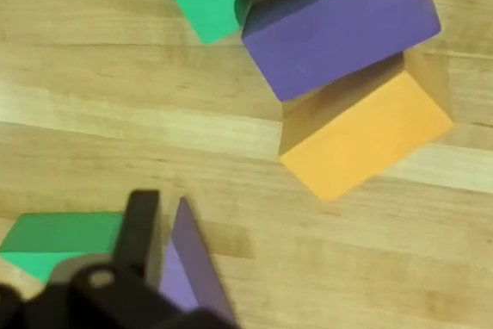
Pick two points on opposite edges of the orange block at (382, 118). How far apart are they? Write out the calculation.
Physical span ≈ 8.2 cm
Edge pixels: (282, 163), (446, 91)
Span in pixels = √((446 − 282)² + (163 − 91)²) = 179 px
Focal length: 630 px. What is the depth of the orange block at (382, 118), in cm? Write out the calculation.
Depth = focal length × physical span ÷ span in pixels = 630 × 8.2 ÷ 179 = 28.9 cm
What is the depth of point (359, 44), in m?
0.264
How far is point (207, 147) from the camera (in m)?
0.355
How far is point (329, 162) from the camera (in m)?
0.299
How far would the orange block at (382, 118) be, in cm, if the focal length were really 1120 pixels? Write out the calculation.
Depth = focal length × physical span ÷ span in pixels = 1120 × 8.2 ÷ 179 = 51.3 cm
